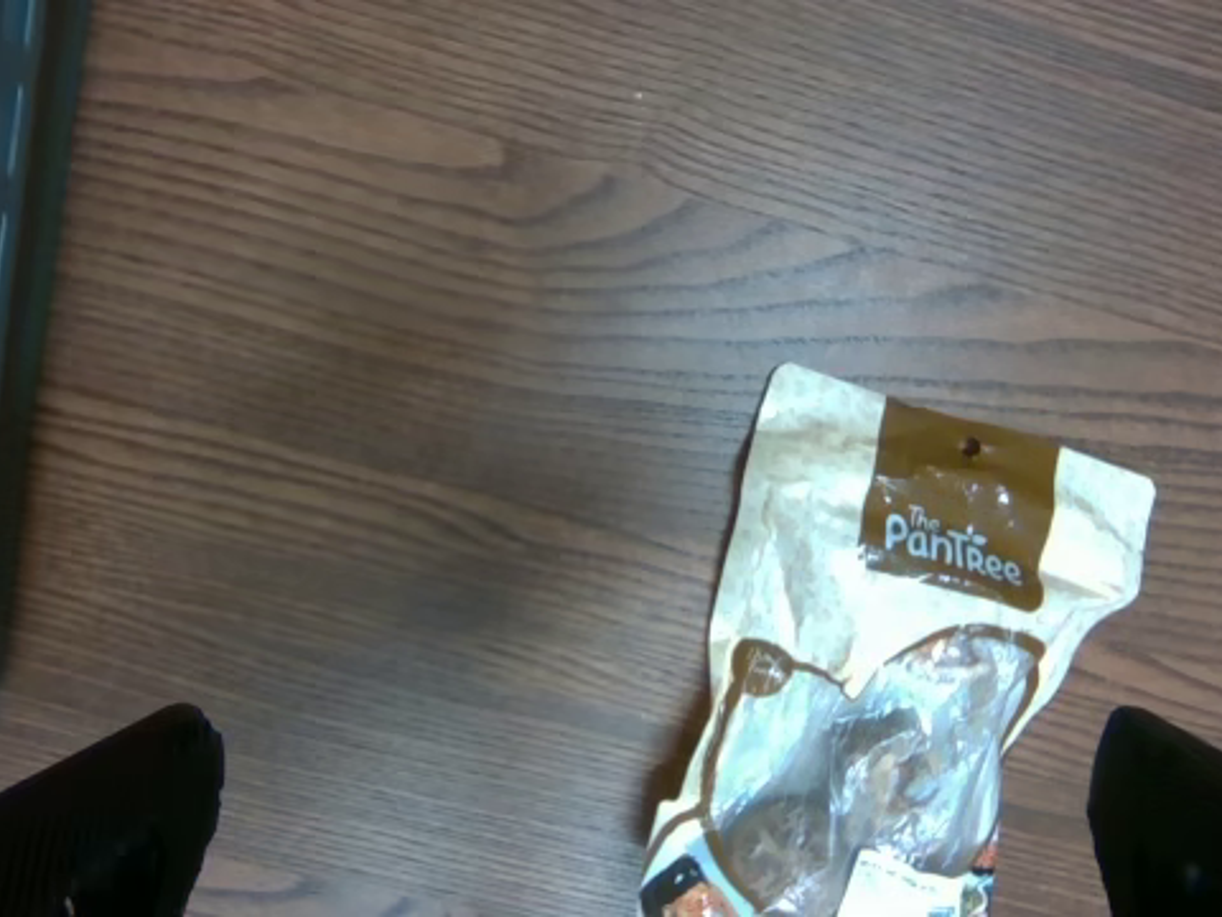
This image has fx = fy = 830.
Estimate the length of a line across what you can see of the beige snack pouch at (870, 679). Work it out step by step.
Actual span ≈ 13.0 cm
Edges: (709, 638), (1030, 720)
Apparent span = √((1030 − 709)² + (720 − 638)²) = 331 px
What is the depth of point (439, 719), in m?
0.311
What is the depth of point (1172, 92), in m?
0.298
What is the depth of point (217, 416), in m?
0.292
